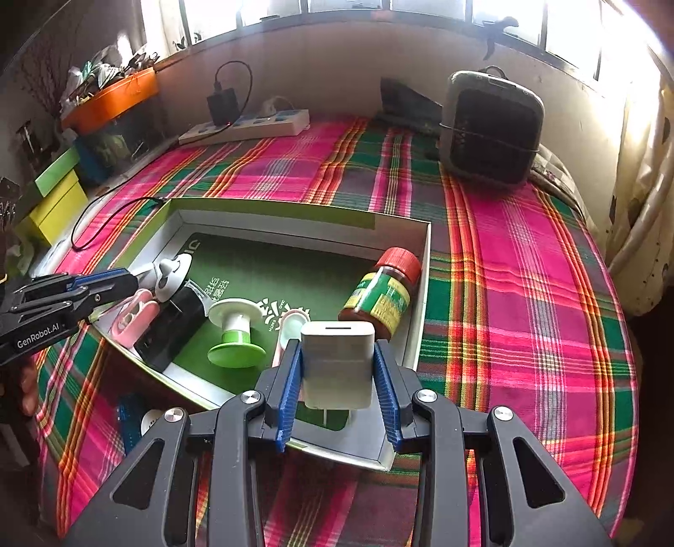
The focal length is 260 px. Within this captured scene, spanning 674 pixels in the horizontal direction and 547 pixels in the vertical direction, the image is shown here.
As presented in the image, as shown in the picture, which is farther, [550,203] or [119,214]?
[119,214]

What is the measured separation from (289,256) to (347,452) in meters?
0.143

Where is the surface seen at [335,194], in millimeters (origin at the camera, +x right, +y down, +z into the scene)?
(0, -89, 249)

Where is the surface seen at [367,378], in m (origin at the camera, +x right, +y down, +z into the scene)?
(0.014, 0.043, 0.110)

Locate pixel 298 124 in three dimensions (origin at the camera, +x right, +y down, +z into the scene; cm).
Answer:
(-5.9, -25.4, 35.8)

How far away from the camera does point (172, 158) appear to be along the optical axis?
37.6 cm

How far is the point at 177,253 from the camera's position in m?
0.212

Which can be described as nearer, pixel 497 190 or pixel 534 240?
pixel 534 240

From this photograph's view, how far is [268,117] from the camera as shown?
36.6 centimetres

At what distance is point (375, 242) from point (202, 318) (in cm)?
13.3

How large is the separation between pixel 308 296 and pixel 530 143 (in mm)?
278

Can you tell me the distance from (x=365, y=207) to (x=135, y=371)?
243 mm

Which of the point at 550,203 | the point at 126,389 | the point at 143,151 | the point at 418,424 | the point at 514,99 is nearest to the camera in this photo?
the point at 418,424

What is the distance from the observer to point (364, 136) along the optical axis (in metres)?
0.342

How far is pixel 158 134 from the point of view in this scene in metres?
0.458

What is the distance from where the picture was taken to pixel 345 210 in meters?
0.174

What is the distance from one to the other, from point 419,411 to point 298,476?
86 mm

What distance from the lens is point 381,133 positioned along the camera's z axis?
352 mm

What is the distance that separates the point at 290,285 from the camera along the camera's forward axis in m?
0.182

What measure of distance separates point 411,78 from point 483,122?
0.213m

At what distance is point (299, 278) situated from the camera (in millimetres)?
184

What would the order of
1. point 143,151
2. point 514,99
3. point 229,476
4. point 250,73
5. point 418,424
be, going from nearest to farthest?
point 229,476
point 418,424
point 514,99
point 250,73
point 143,151

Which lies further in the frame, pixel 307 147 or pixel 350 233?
pixel 307 147
